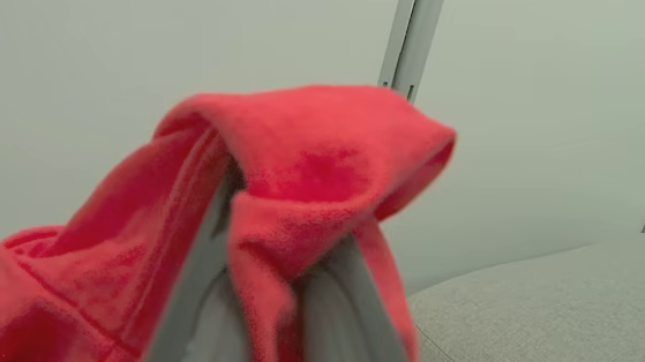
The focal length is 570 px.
The red garment located at (315, 153) has a depth from the camera of 3.0 inches.
The surface at (578, 241) has a depth from the camera of 49.7 inches.
Between the surface at (531, 92) and the surface at (255, 24), the one lying at greater depth is the surface at (531, 92).
Relative to the camera, the surface at (284, 161) sits at a depth of 3.0 inches.
The distance between the lens and the surface at (95, 112) is 21.9 inches.
The distance from the camera to the surface at (479, 31) is 32.8 inches.
